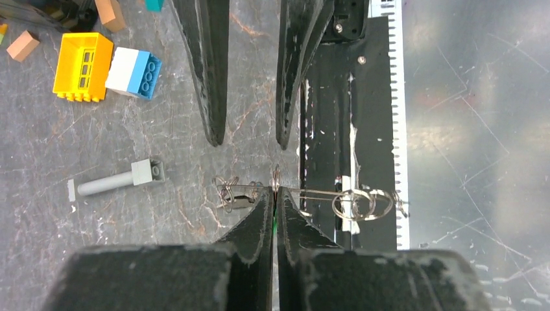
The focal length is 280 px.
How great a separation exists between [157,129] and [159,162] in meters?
0.052

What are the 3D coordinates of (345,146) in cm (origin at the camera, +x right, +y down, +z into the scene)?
(8.5, -1.2, 36.4)

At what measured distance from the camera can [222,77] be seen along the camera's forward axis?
0.371 feet

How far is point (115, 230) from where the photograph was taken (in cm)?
41.1

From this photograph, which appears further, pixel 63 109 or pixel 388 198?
pixel 63 109

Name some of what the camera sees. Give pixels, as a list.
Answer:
- thin silver keyring [275, 177]

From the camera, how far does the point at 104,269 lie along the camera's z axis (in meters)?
0.032

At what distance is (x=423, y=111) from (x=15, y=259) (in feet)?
2.090

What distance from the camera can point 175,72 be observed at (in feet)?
1.400

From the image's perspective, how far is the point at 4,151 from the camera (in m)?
0.468

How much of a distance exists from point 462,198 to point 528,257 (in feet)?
0.295

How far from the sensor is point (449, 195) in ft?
1.093

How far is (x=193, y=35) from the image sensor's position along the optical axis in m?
0.092

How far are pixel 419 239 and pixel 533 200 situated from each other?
13.2 cm

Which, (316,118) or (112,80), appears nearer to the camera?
(316,118)

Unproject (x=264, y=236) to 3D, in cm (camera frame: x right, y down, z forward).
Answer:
(-0.4, 2.4, 8.3)

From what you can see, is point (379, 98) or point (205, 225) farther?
point (205, 225)

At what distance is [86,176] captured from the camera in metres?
0.432
